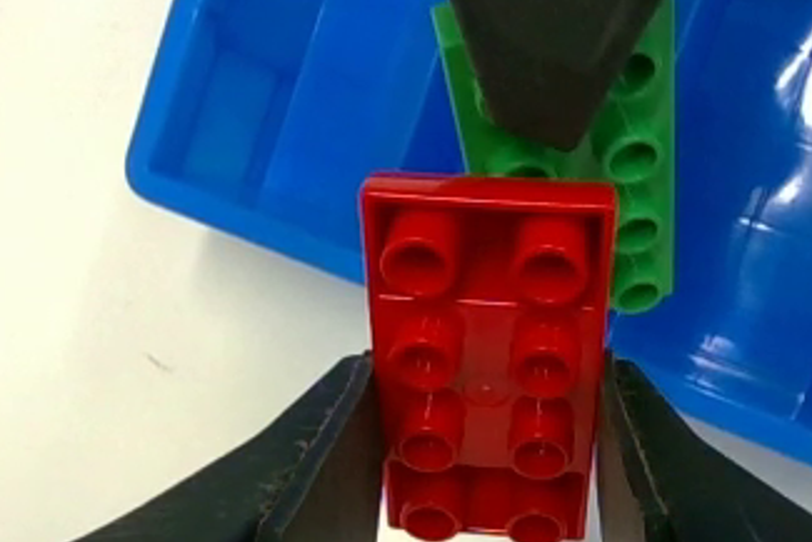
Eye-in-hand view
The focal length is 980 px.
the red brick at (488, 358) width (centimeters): 3
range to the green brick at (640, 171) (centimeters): 14
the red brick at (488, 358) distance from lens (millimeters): 133
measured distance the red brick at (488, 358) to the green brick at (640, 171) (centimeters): 3
